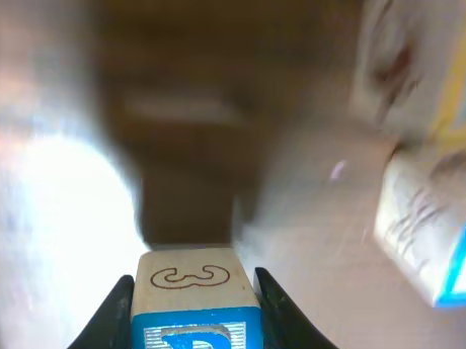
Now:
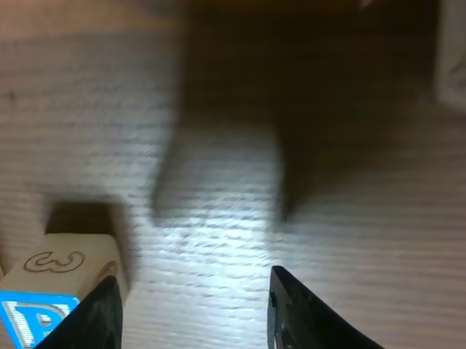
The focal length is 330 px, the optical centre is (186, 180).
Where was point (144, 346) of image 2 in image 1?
out of view
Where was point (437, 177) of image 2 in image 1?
[370, 277]
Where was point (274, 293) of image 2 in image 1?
on the gripper
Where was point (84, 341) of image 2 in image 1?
on the gripper
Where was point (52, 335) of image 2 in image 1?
on the gripper
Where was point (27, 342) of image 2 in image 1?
out of view
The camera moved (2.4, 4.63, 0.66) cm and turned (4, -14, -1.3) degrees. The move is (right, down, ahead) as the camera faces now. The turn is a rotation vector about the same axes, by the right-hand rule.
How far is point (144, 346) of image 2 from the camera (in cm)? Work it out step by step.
Match in image 1: out of view, so can't triangulate
Estimated depth ≈ 14.4 cm
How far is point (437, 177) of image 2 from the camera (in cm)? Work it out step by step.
Match in image 1: (370, 277)
Lens distortion: small
Without the rotation = (370, 277) rotated by (-4, 14, 1.3) degrees = (500, 331)
Shift in y = 331 − 177 = 154 px
Pixels from centre = 331 − 180 = 151 px
Depth = (focal length × move down − pixels from centre × move ahead) / shift = (330 × 4.63 − 151 × 0.66) / 154 = (1527.9 − 99.66) / 154 = 1428.24 / 154 = 9.3 cm
